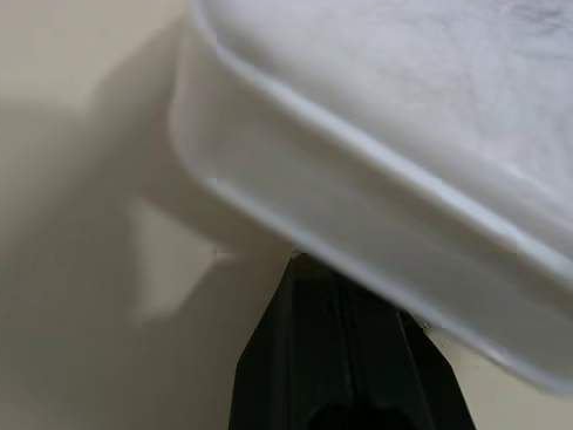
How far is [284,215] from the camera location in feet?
0.20

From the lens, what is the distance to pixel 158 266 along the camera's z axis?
0.312 ft

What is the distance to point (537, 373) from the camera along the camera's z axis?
0.228 ft

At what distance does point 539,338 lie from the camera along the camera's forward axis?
0.06 meters

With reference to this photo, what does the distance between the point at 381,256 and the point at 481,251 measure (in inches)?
0.48

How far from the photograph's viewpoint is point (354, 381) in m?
0.06

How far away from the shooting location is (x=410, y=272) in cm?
6.0

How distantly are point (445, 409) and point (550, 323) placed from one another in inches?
0.70

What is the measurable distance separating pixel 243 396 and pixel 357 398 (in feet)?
0.05

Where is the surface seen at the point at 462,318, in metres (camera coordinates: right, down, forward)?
(0.024, 0.014, 0.061)

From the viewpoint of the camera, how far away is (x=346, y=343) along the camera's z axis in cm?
6.0

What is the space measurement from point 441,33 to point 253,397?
0.176 feet

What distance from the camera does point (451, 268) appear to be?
5.8 centimetres

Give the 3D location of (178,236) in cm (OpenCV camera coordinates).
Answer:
(-2.3, 0.5, 9.8)

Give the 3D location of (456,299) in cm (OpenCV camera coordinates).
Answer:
(2.2, 1.1, 6.0)

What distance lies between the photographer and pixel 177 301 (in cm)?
9.3

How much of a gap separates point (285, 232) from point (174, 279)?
1.60 inches

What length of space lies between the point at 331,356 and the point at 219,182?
27 millimetres
